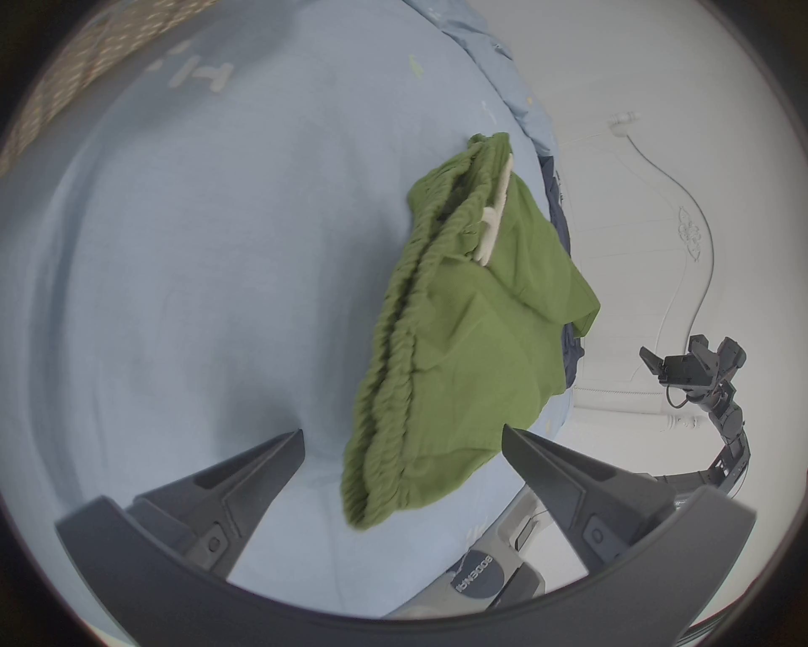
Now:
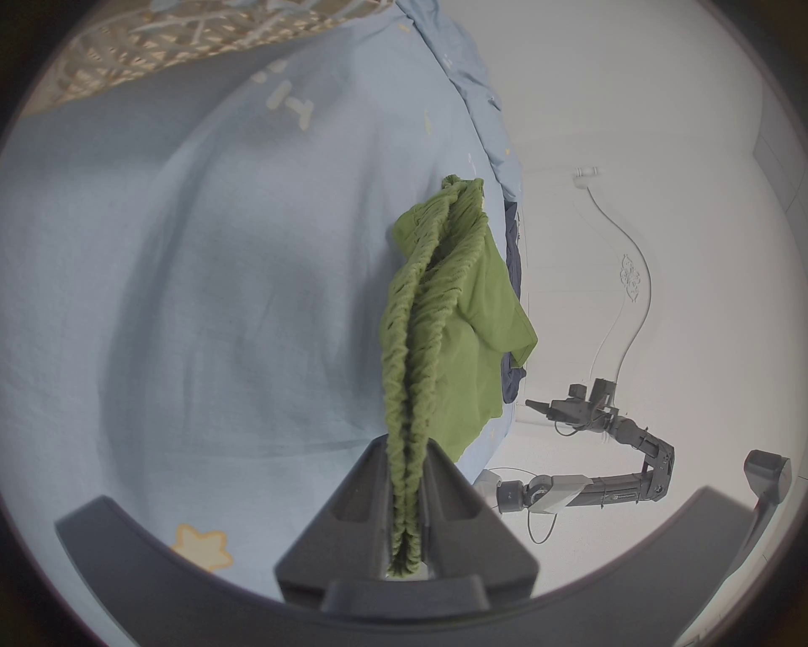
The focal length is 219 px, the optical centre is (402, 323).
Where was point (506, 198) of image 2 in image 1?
[539, 153]
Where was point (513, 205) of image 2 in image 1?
[549, 160]
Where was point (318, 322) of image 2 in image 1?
[243, 320]
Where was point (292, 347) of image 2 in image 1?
[207, 358]
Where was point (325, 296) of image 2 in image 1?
[251, 282]
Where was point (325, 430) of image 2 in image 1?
hidden
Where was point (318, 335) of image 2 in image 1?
[245, 337]
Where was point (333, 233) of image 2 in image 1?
[260, 195]
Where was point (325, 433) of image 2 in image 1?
hidden
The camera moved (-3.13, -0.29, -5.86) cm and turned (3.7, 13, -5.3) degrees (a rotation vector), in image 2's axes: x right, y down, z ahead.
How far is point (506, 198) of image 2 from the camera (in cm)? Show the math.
Same point in image 1: (539, 153)
Lens distortion: too large to triangulate
Estimated depth ≈ 72.8 cm
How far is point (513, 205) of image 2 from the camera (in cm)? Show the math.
Same point in image 1: (549, 160)
Lens distortion: too large to triangulate
Estimated depth ≈ 68.4 cm
